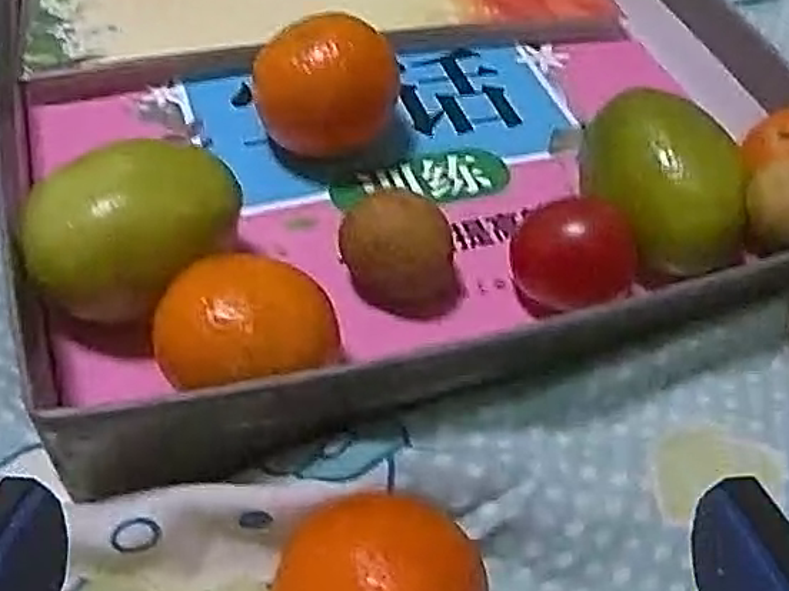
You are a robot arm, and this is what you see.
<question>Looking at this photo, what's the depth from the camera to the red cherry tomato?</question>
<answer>about 0.201 m</answer>
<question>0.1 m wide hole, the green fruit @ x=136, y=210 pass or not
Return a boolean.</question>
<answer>true</answer>
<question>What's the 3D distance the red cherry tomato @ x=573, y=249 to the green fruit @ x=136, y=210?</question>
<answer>about 0.099 m</answer>
